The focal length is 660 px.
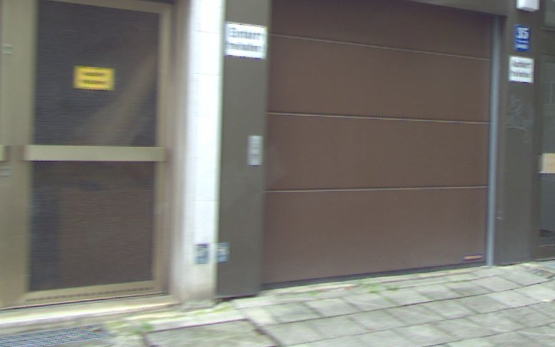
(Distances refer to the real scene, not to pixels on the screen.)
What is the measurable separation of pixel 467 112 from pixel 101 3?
364cm

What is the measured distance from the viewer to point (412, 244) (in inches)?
247

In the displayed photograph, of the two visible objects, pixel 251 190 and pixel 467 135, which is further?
pixel 467 135

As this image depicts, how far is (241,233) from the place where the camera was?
509 cm

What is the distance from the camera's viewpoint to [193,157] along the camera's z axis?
4.94 m

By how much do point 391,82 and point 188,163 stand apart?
7.14 feet

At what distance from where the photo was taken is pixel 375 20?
5911 millimetres

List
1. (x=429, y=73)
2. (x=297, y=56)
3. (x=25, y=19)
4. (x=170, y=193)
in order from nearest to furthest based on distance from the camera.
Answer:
(x=25, y=19) → (x=170, y=193) → (x=297, y=56) → (x=429, y=73)

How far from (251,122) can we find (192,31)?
81 cm

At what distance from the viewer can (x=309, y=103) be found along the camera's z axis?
563 centimetres

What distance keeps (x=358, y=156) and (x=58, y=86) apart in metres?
2.59

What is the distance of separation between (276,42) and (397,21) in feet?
4.24

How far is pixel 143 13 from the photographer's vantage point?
5135 millimetres

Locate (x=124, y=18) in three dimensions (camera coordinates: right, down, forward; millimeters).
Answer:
(-1157, -1135, 5060)

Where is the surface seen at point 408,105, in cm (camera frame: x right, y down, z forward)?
(123, -62, 613)

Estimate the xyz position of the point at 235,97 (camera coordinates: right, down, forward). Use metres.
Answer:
(-0.32, -0.56, 5.10)

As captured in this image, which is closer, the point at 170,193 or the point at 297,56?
the point at 170,193

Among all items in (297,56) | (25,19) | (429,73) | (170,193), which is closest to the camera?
(25,19)

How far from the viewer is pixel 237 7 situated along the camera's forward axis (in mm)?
5003

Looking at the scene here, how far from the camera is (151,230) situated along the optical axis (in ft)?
16.7

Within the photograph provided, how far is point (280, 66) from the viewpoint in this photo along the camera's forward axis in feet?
18.0

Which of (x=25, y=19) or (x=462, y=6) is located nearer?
(x=25, y=19)

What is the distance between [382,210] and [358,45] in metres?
1.48
